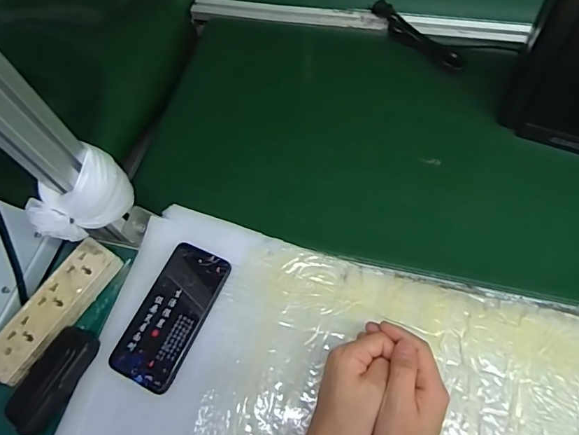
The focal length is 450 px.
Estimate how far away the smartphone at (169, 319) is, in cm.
51.0
